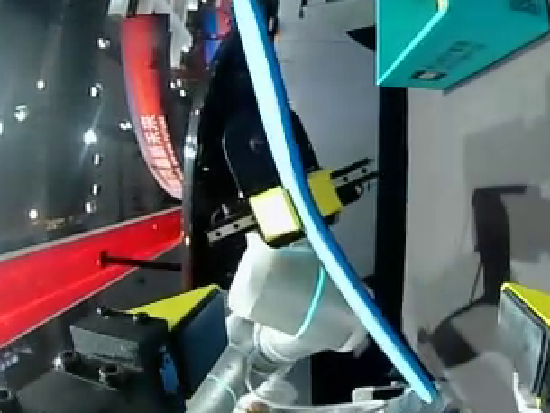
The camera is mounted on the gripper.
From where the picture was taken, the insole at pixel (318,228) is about 7 inches away.
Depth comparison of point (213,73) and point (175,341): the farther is point (213,73).
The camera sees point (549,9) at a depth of 12 inches.
